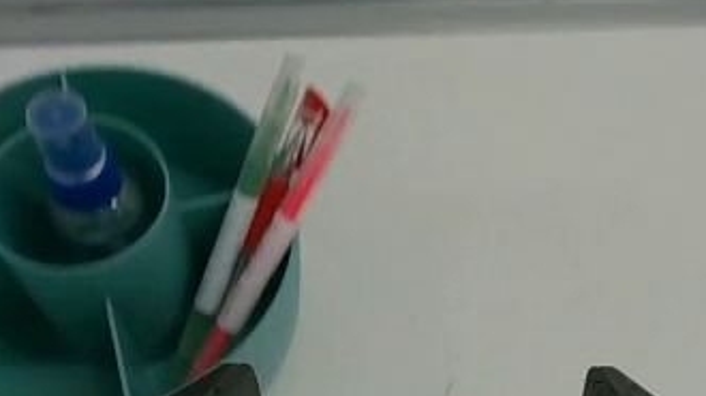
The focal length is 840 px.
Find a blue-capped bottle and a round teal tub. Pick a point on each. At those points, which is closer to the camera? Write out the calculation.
Blue-capped bottle: pixel (93, 200), depth ≈ 27.4 cm
Round teal tub: pixel (60, 349), depth ≈ 34.8 cm
Compare the depths: 27.4 < 34.8
Closer: blue-capped bottle
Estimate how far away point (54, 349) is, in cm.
34.9
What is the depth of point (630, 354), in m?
0.41
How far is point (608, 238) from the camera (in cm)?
44.1
